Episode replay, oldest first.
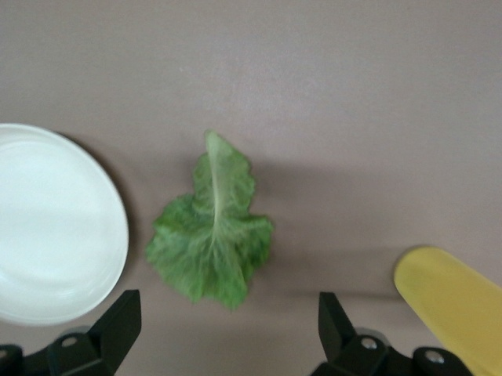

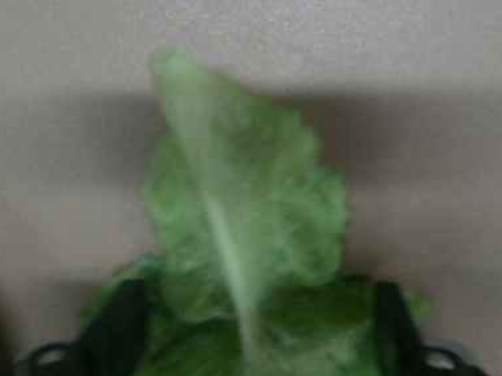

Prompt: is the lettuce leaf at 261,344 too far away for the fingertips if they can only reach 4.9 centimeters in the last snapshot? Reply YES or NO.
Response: NO.

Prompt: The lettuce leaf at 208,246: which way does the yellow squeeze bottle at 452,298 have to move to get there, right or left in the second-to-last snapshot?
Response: Left.

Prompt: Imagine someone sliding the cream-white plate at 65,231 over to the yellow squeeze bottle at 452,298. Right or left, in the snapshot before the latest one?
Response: Right.

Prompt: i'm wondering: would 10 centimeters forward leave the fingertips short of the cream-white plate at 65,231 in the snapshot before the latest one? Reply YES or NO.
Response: YES.

